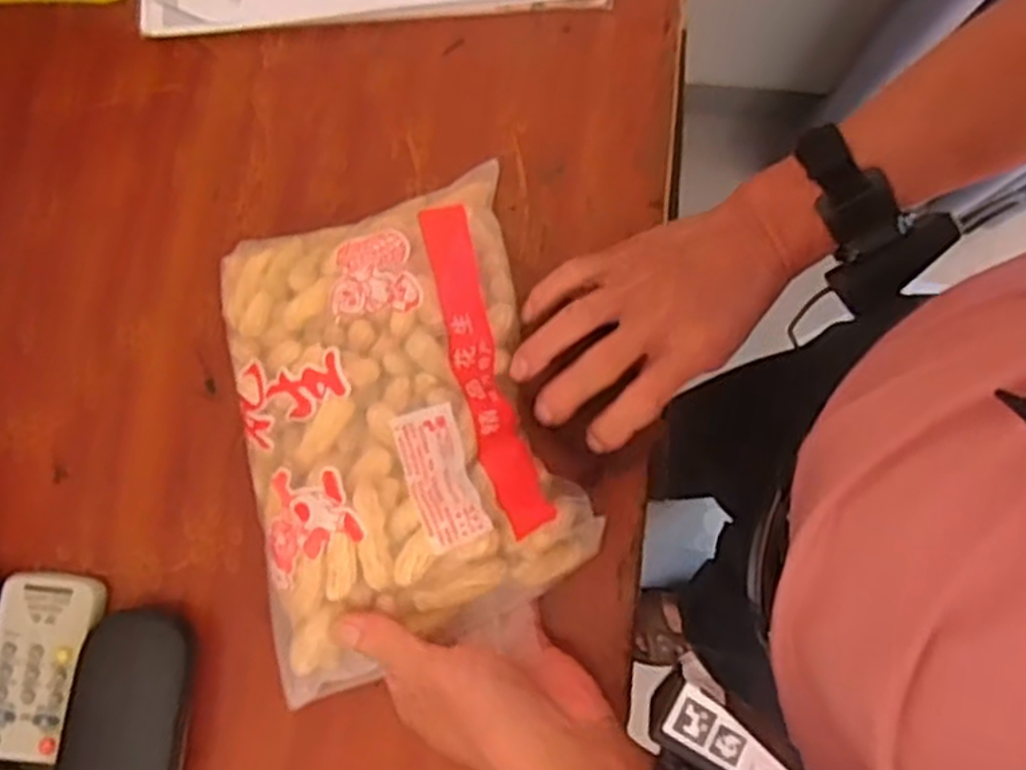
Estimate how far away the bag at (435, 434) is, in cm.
46.7
